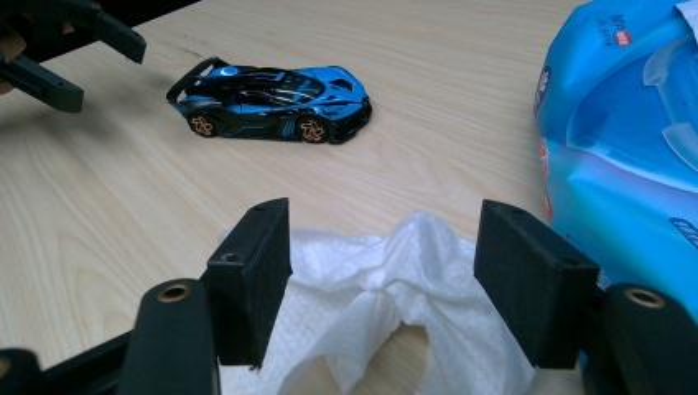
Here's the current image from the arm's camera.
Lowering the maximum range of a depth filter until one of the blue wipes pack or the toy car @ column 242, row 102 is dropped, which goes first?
the toy car
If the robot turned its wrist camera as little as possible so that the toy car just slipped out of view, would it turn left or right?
right
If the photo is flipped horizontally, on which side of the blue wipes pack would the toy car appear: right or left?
right
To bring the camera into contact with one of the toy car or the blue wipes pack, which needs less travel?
the blue wipes pack
